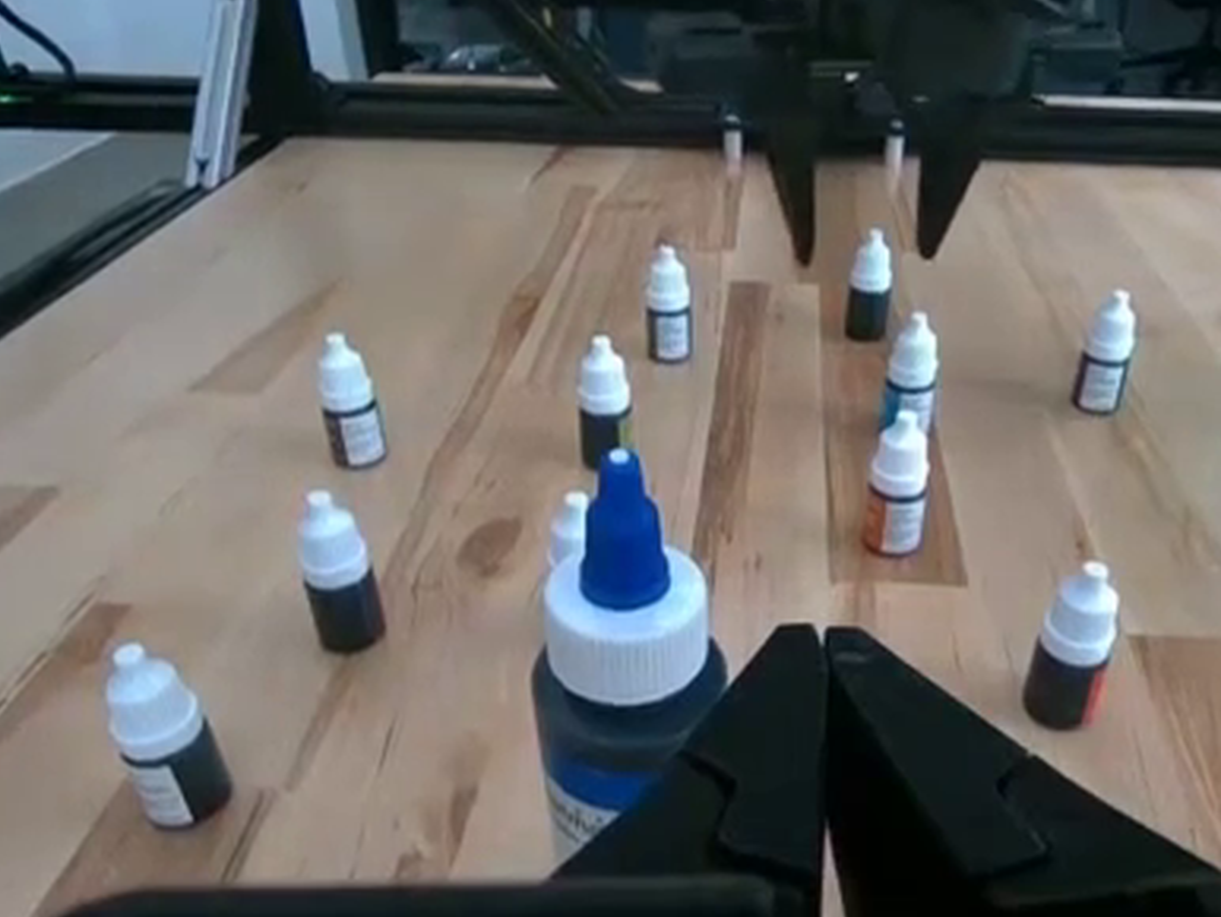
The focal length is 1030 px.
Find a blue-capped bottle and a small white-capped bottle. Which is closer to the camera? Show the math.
Blue-capped bottle: pixel (634, 671), depth ≈ 16.7 cm
Small white-capped bottle: pixel (893, 516), depth ≈ 32.5 cm
Depths: 16.7 < 32.5
Closer: blue-capped bottle
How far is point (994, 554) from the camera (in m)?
0.34
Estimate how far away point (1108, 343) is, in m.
0.40
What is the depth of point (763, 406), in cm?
41.6
